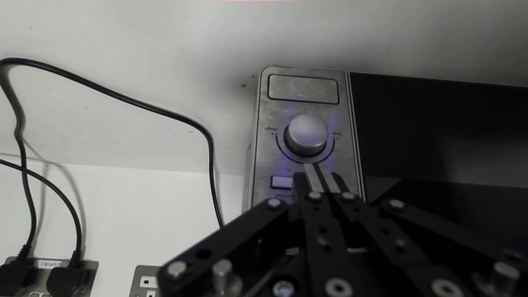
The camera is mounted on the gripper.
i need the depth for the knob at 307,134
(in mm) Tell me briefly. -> The estimated depth of the knob at 307,134 from the camera is 205 mm.
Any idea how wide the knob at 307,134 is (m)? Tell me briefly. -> The real width of the knob at 307,134 is roughly 0.031 m.
